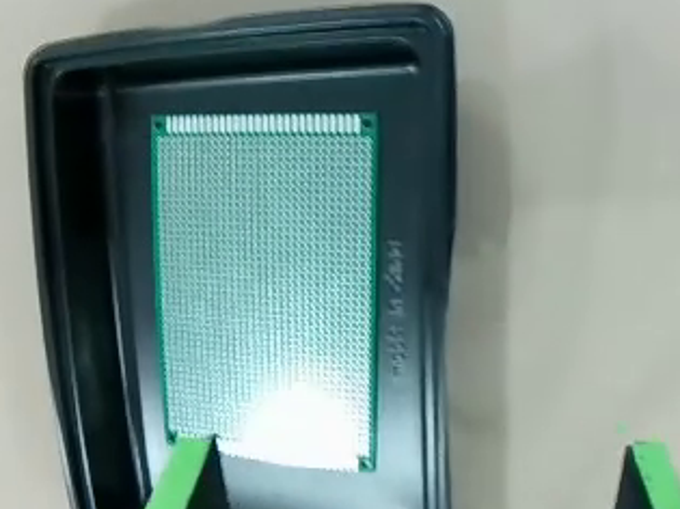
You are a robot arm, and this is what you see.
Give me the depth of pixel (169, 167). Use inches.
10.1in
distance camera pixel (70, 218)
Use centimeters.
24.9cm
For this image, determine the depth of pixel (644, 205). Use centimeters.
21.5cm
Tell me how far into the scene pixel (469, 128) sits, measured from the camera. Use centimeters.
22.7cm
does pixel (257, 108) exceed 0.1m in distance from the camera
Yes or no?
yes
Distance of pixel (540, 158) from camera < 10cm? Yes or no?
no
